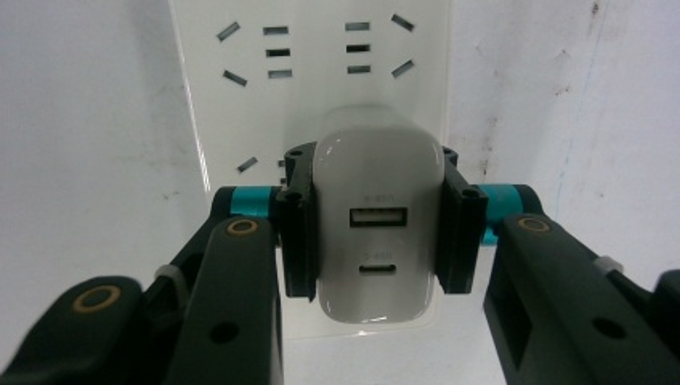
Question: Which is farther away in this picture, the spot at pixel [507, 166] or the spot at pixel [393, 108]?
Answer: The spot at pixel [507, 166]

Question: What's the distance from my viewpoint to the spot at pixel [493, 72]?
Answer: 0.144 meters

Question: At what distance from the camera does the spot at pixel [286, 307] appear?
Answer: 0.138 meters

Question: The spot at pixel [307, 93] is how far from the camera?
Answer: 0.113 meters

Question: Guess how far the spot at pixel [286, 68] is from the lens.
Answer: 0.110 meters

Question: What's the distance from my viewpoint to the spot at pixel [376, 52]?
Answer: 0.110 meters

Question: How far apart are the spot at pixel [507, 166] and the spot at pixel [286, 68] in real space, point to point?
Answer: 0.108 meters

